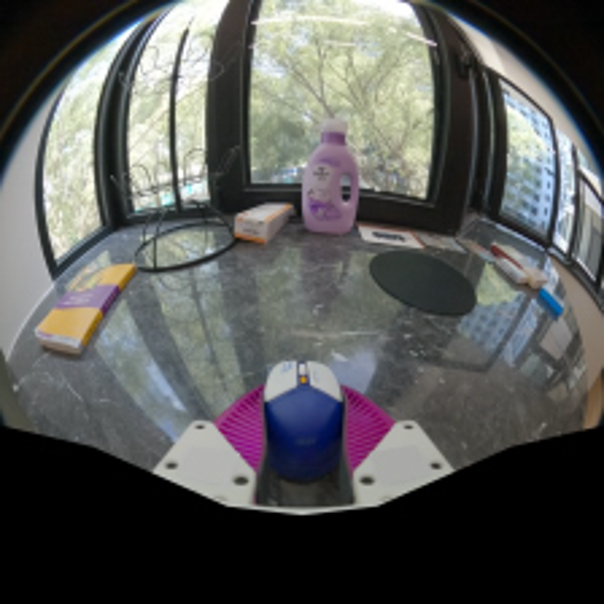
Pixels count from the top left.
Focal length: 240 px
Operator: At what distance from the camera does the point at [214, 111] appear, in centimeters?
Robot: 42.8
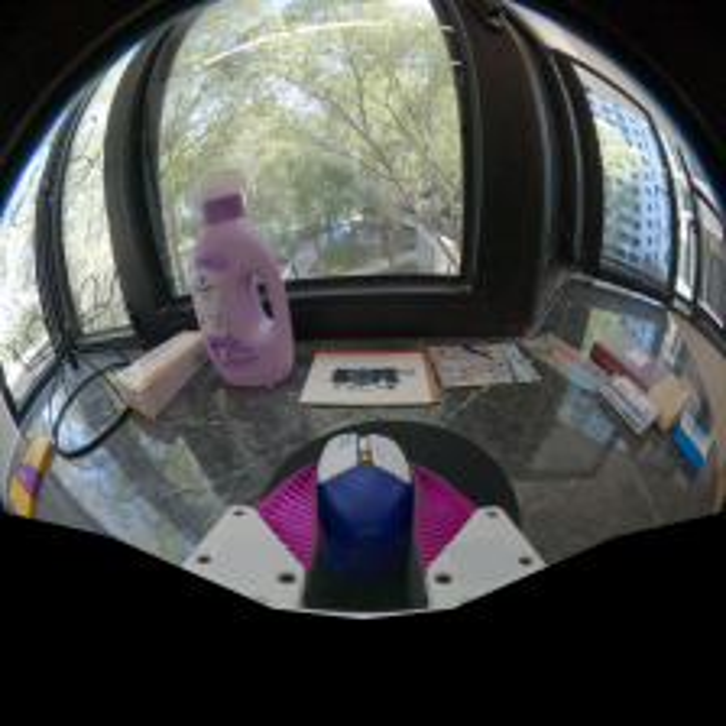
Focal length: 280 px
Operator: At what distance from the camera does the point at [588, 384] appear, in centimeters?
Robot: 31.3
